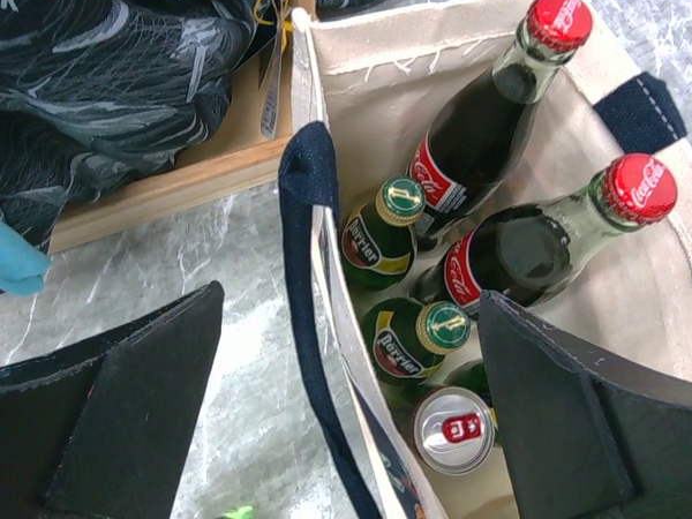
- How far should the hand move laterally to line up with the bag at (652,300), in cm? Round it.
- Estimate: 16cm right.
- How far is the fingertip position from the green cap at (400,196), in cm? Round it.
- I'd put it at 12cm.
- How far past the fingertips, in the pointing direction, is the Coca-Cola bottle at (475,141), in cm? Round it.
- It's 13cm.
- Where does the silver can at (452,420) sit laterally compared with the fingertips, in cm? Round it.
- Should be 6cm right.
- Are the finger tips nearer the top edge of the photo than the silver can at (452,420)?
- Yes.
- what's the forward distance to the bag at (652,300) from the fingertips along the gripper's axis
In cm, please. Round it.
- I'd say 5cm.
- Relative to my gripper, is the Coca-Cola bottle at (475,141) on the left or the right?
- That's right.
